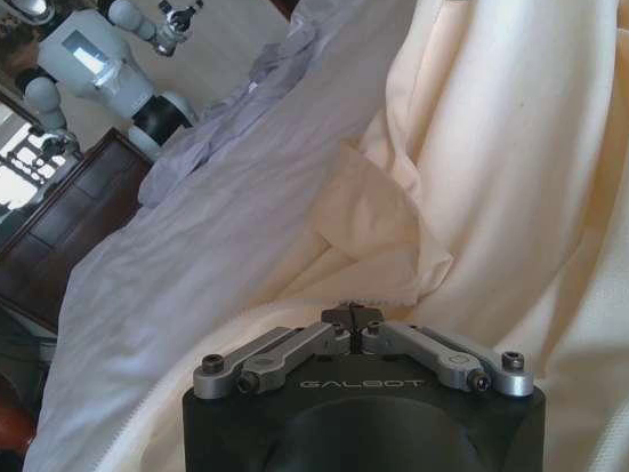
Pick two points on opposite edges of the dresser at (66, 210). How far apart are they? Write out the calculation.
Actual size ~ 116.6 cm
Opposite edges: (4, 306), (119, 132)
Size in pixels = sqrt((119 - 4)**2 + (306 - 132)**2) = 209 px
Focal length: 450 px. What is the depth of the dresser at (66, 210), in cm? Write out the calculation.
Distance from the camera = focal length * actual size / size in pixels = 450 * 116.6 / 209 = 251.1 cm
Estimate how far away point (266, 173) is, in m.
0.587
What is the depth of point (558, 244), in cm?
20.9
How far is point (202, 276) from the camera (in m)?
0.490
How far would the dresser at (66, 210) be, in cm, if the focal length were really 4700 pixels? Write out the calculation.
Distance from the camera = focal length * actual size / size in pixels = 4700 * 116.6 / 209 = 2622.1 cm
